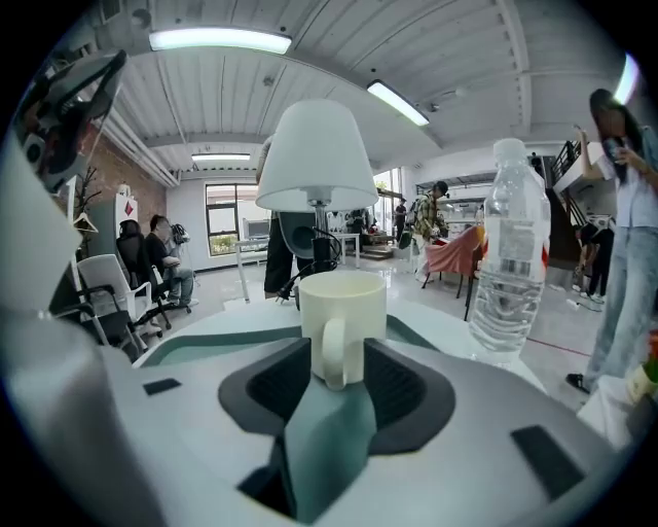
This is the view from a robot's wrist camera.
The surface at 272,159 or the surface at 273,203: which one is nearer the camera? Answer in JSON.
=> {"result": "surface at 272,159"}
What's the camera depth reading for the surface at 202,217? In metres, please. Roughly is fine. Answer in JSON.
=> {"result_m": 3.7}
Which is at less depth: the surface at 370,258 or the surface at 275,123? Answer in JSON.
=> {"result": "surface at 275,123"}
